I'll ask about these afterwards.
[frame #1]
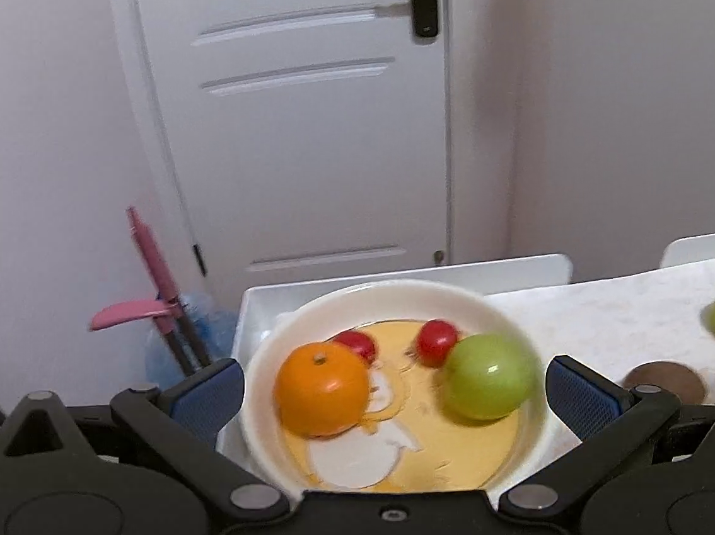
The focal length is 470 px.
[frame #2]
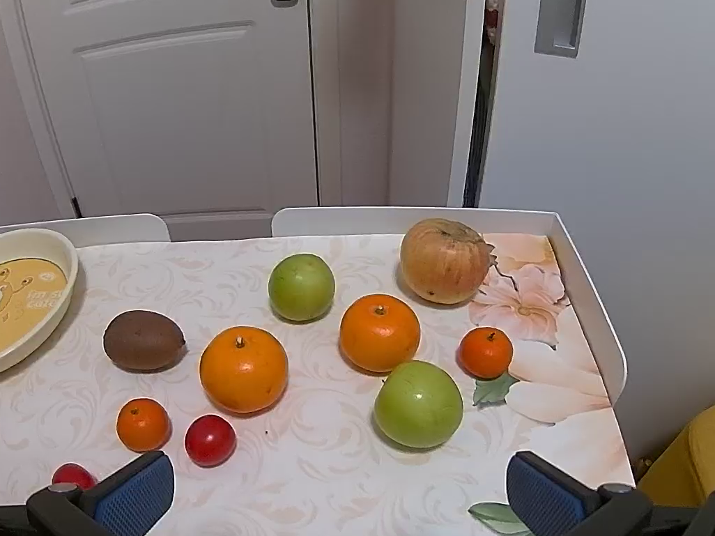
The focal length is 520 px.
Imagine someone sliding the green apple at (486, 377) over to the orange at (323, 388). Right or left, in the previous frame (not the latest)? left
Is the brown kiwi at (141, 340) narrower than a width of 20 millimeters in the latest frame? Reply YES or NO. NO
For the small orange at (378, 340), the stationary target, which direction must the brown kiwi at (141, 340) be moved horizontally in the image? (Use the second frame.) right
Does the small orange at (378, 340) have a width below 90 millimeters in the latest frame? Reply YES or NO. YES
